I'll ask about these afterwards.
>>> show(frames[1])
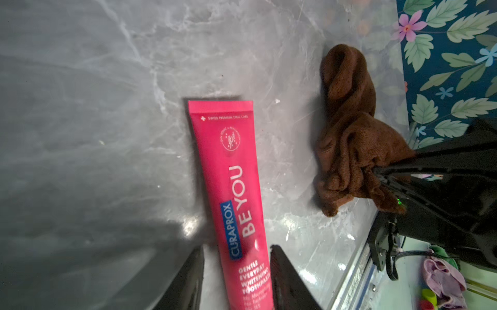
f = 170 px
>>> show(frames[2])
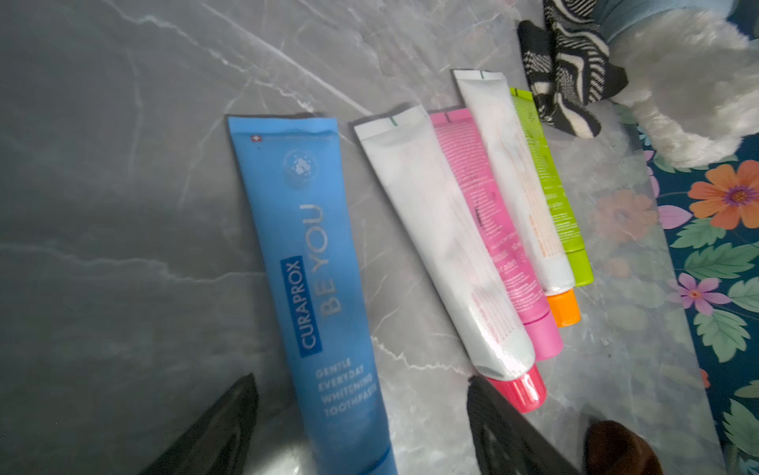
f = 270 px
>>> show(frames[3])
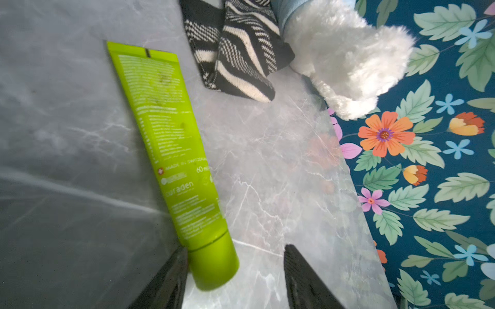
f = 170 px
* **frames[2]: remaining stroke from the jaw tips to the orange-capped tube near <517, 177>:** 0.105 m
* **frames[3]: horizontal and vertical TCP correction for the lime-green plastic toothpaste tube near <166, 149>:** left: 0.043 m, up: 0.046 m
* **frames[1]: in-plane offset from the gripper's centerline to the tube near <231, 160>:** left: 0.006 m, up: 0.040 m
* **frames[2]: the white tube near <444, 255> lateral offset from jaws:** right: 0.037 m
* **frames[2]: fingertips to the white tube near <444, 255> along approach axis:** 0.052 m
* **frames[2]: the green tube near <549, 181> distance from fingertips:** 0.184 m
